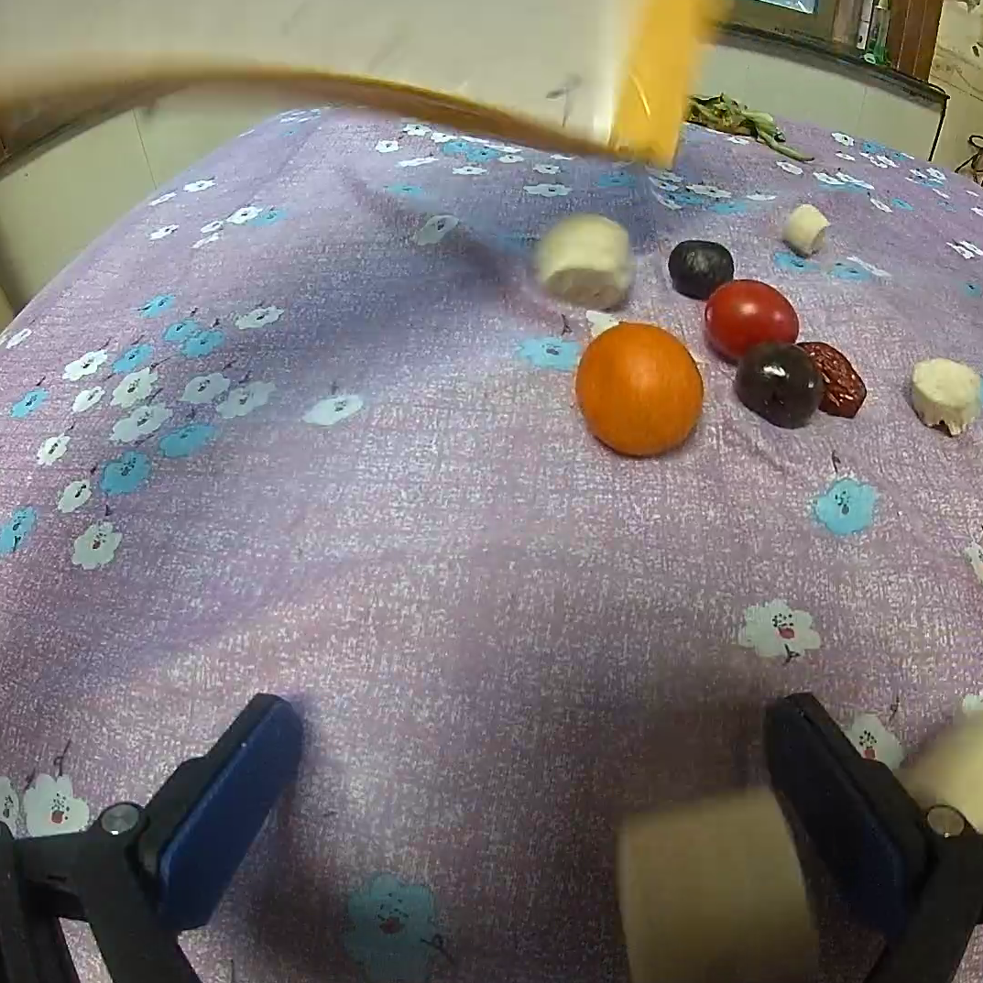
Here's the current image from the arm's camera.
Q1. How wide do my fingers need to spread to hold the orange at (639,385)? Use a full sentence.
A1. The breadth of the orange at (639,385) is about 3.3 centimetres.

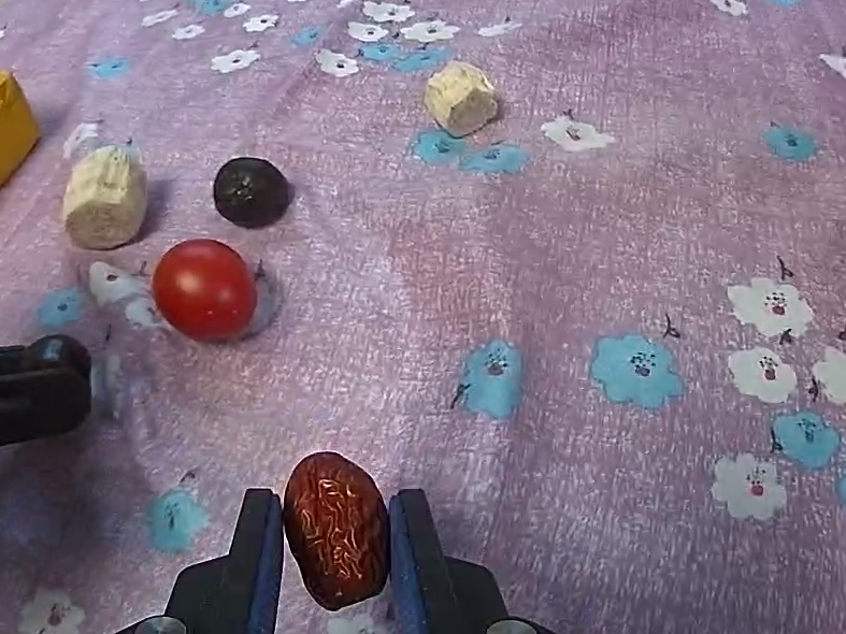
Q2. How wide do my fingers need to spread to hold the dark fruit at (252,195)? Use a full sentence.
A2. The breadth of the dark fruit at (252,195) is about 2.6 centimetres.

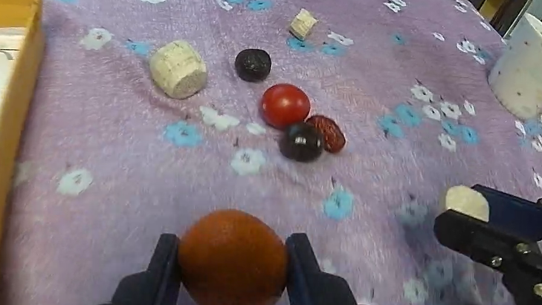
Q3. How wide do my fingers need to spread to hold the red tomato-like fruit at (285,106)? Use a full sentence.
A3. The breadth of the red tomato-like fruit at (285,106) is about 3.1 centimetres.

